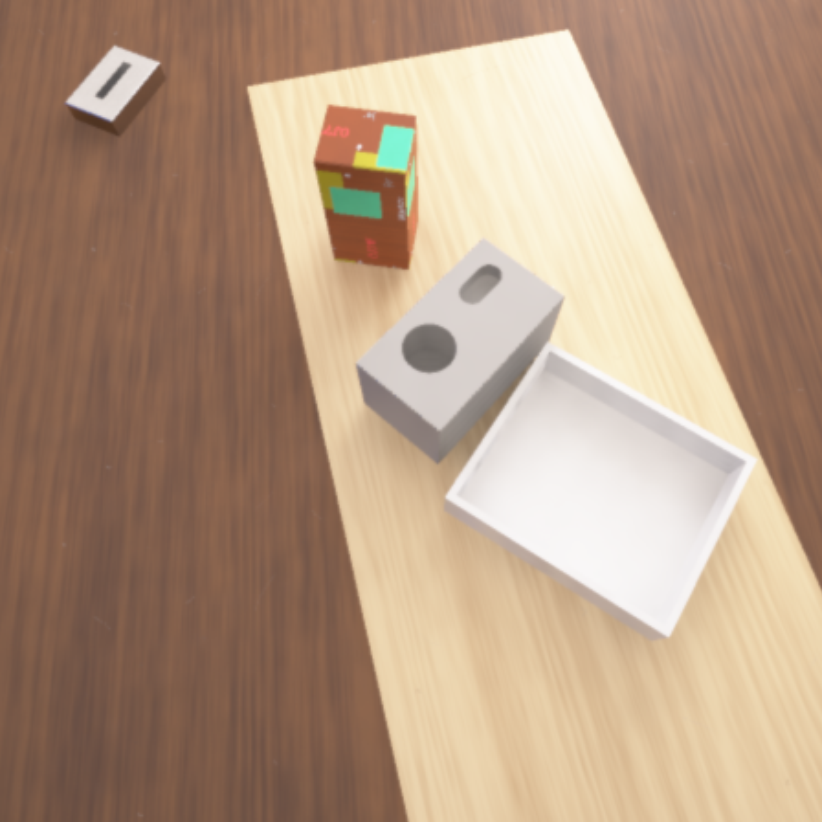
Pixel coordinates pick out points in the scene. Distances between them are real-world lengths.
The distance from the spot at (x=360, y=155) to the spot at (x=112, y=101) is 23.3 cm.
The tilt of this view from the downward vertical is 22°.
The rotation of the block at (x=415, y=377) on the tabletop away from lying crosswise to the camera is 48°.
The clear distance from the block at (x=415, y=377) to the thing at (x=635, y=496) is 0.5 cm.
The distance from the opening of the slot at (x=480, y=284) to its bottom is 1.0 cm.
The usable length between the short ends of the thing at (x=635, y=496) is 12.6 cm.
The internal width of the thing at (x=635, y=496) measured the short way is 10.5 cm.
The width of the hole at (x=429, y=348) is 3.0 cm.
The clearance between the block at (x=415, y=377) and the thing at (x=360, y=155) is 4.2 cm.
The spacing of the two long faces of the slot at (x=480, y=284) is 1.5 cm.
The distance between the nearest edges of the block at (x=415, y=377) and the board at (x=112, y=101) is 27.2 cm.
